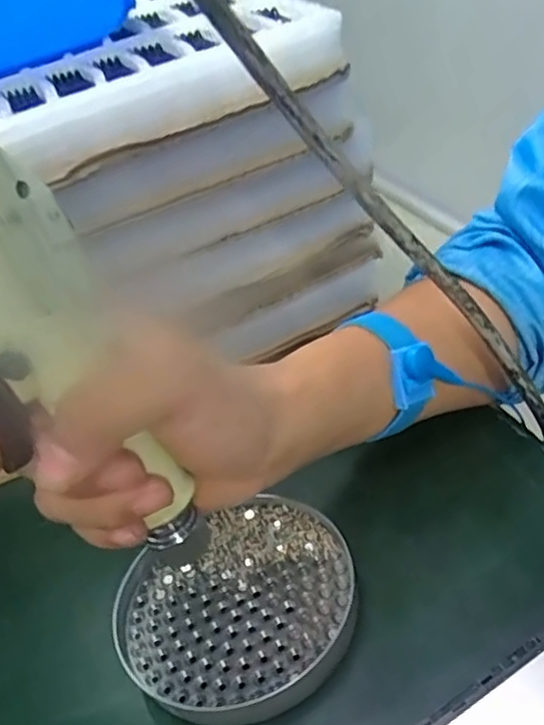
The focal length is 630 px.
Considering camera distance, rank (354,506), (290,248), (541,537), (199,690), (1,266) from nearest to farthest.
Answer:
1. (1,266)
2. (199,690)
3. (541,537)
4. (354,506)
5. (290,248)

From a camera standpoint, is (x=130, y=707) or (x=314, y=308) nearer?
(x=130, y=707)

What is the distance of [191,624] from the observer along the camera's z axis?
0.29 meters

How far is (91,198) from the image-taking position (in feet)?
1.18

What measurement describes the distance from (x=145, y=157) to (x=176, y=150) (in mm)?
17

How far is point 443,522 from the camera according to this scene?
12.51 inches

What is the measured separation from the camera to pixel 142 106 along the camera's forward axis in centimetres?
35.1

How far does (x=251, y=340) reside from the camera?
0.45m

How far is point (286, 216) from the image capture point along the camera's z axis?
1.344 feet

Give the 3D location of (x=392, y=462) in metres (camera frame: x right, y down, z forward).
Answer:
(0.069, 0.057, 0.349)

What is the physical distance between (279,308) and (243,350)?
1.48 inches

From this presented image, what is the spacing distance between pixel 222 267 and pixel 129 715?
0.26m

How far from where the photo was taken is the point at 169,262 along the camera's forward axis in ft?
1.28

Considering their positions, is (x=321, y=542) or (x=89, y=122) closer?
(x=321, y=542)

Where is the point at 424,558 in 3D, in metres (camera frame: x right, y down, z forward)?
(0.078, 0.100, 0.303)

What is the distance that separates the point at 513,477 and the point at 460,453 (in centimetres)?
3.3

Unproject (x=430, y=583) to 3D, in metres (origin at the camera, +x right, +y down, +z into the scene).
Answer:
(0.078, 0.109, 0.290)

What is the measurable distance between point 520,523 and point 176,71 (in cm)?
28.6

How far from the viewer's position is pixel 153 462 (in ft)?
0.82

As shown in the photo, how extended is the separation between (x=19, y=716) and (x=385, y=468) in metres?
0.22

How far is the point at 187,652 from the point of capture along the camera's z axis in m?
0.28

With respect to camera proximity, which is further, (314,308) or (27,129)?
(314,308)

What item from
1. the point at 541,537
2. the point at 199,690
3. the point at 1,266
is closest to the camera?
the point at 1,266
